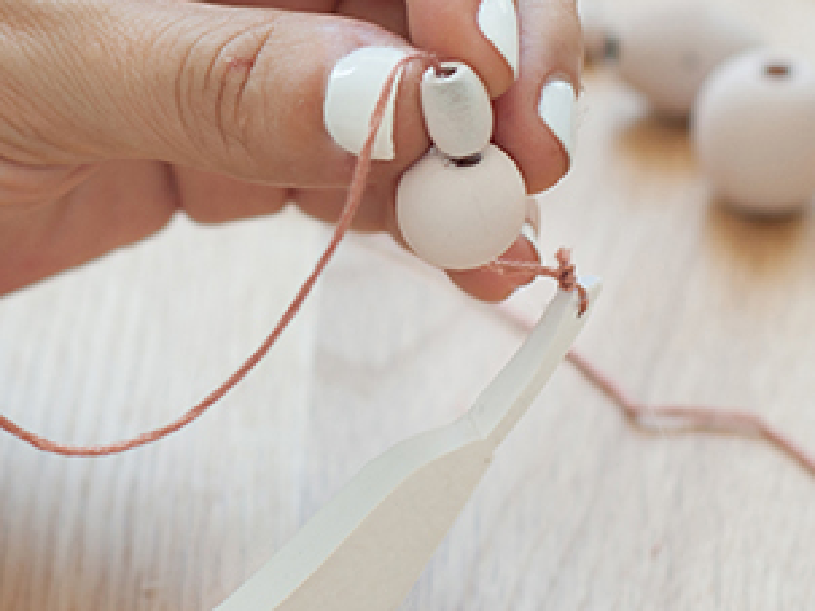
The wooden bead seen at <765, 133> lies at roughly 370 millimeters from the camera.
